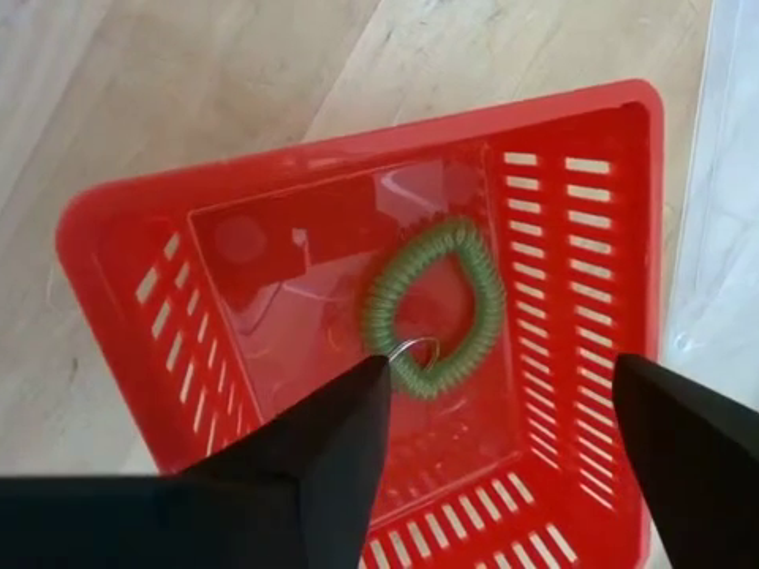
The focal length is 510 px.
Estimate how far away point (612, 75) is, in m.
0.177
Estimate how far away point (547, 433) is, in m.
0.181
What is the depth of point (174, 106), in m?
0.122
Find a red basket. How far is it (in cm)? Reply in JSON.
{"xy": [576, 237], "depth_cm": 13.7}
